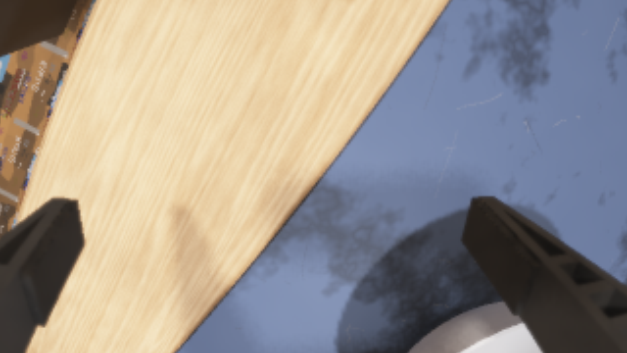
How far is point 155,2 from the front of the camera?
14.2 centimetres

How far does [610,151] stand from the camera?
0.198 meters

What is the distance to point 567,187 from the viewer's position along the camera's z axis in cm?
20.1

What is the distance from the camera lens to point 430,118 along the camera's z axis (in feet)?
0.569

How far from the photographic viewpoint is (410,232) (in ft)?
0.634
